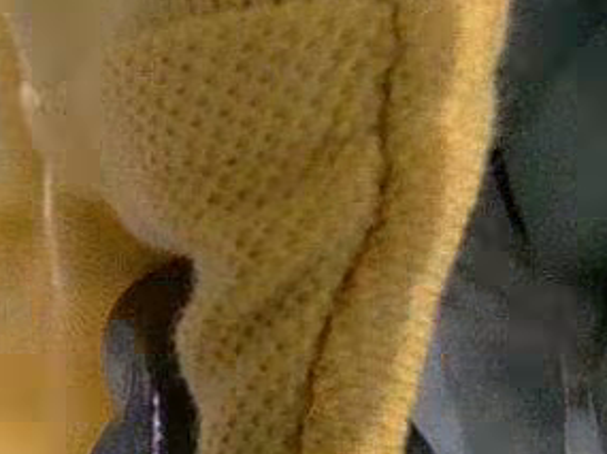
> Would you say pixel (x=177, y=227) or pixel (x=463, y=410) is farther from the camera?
pixel (x=463, y=410)
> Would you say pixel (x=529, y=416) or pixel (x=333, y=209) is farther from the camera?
pixel (x=529, y=416)
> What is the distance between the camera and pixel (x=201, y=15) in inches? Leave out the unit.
2.4
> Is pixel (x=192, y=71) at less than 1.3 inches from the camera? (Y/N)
N
